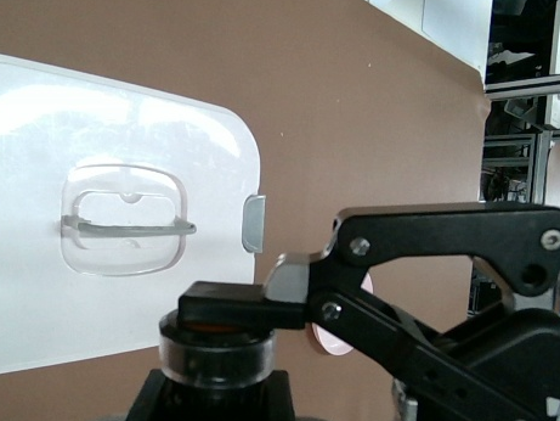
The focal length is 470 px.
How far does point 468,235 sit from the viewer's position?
143 millimetres

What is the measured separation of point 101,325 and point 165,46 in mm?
373

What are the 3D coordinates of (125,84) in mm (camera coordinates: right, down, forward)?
(-133, -108, 401)

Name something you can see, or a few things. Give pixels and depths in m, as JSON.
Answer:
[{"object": "orange switch", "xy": [216, 358], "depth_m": 0.125}]

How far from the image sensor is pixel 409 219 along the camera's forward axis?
144 millimetres

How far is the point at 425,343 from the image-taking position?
5.42 inches

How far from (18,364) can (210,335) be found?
28.9cm

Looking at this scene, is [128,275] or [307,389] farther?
[307,389]

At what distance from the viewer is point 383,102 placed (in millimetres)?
993

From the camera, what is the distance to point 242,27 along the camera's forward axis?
0.697 meters

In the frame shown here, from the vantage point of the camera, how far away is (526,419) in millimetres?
129

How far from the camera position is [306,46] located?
807 millimetres

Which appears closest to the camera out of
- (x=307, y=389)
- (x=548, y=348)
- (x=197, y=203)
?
(x=548, y=348)

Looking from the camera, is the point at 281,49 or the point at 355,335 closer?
the point at 355,335

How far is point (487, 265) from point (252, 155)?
1.260ft

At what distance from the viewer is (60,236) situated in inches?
14.21

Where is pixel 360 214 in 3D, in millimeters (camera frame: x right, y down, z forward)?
(24, 1, 145)

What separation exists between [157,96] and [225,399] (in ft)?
1.142
